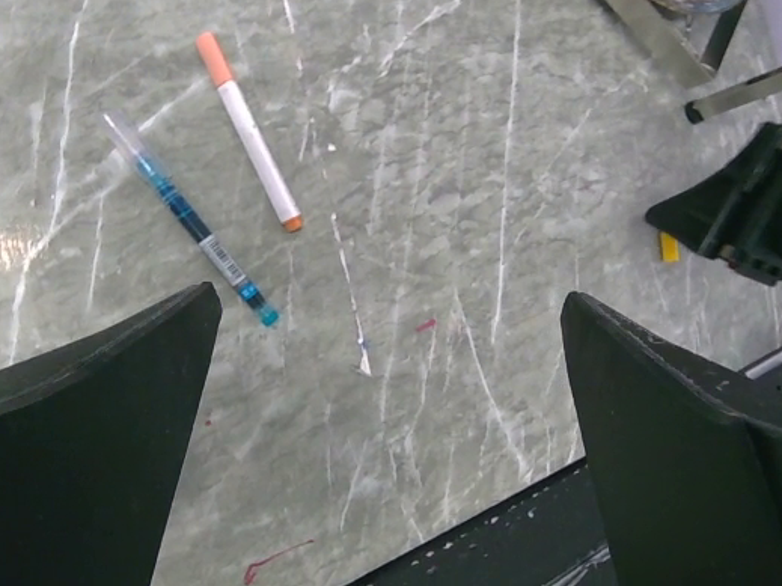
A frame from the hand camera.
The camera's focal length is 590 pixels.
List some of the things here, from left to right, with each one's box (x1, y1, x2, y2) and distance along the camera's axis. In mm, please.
blue marker: [104, 113, 279, 327]; 314 mm
orange and white marker: [196, 32, 303, 232]; 339 mm

